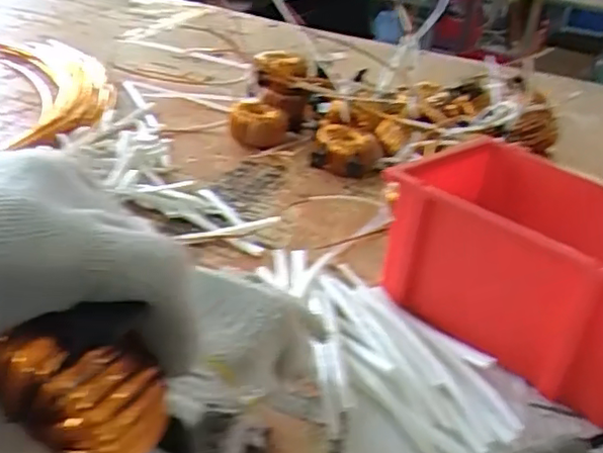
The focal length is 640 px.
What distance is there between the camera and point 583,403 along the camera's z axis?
0.44 metres

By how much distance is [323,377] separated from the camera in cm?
44.6

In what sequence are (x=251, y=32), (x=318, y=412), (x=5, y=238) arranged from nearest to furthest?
(x=5, y=238)
(x=318, y=412)
(x=251, y=32)

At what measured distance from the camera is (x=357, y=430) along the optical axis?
0.41 metres

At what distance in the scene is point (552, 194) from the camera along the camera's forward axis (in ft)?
1.73

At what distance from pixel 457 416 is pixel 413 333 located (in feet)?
0.28

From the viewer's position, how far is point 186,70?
101.2cm

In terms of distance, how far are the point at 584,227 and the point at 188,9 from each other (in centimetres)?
109.0

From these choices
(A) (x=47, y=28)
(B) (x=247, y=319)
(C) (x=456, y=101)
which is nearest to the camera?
(B) (x=247, y=319)

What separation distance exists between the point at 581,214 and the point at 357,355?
0.733 feet

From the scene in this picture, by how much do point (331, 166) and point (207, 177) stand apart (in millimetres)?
147

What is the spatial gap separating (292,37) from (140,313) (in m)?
1.30

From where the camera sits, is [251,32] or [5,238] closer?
[5,238]

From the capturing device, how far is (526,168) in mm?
544

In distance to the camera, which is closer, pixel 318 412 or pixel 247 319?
pixel 247 319

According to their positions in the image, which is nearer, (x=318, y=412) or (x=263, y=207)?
(x=318, y=412)

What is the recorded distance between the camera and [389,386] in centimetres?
43.8

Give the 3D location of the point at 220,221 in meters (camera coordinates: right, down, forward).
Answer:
(-0.083, -0.005, 0.652)

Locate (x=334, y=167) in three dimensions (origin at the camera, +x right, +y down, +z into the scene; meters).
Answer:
(0.039, -0.071, 0.762)

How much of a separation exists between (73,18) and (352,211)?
0.97 m

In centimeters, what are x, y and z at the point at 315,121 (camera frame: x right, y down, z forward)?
(1.8, -14.2, 86.1)

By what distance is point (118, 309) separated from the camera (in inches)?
7.93

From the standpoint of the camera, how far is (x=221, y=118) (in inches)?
34.86
